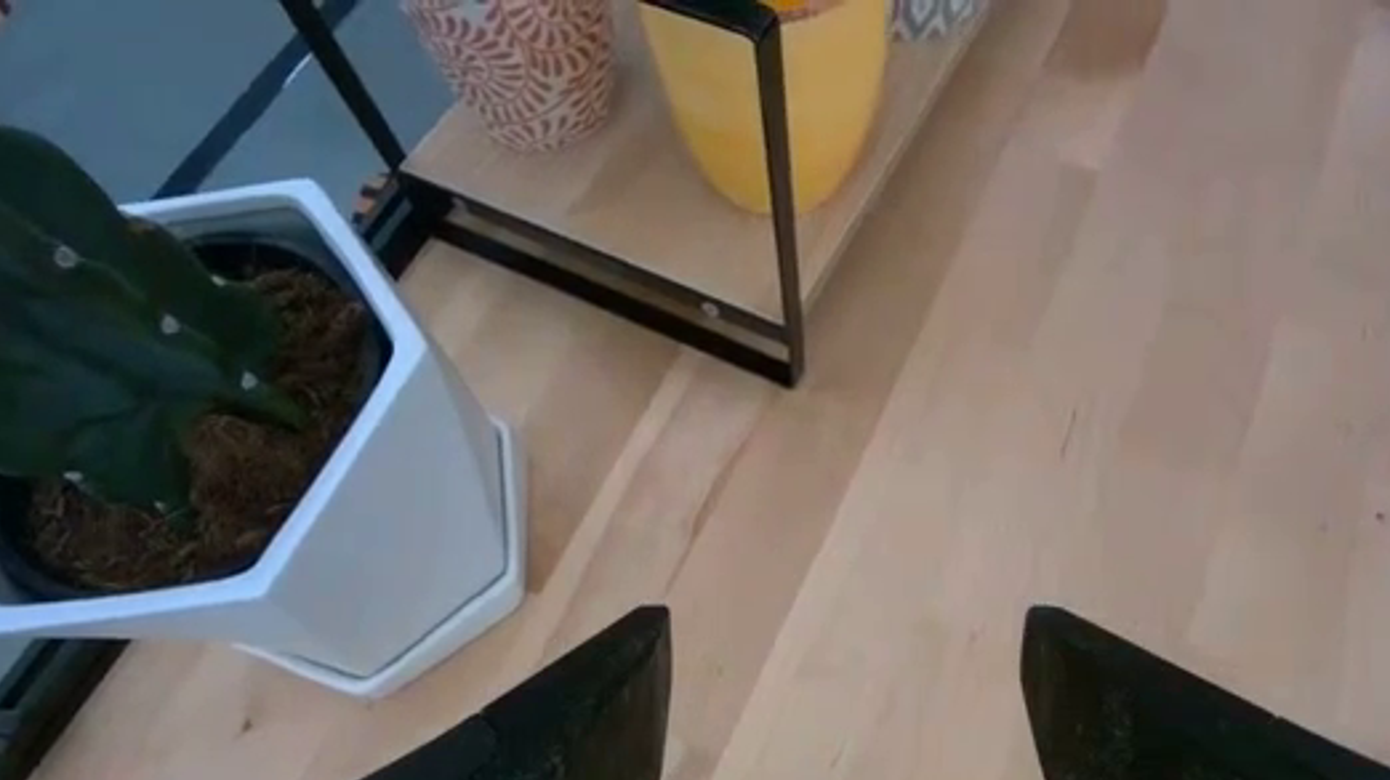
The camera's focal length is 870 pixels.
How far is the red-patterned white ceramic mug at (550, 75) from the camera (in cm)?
35.4
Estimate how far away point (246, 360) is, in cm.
22.6
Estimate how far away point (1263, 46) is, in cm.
43.9
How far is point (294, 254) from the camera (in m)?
0.26
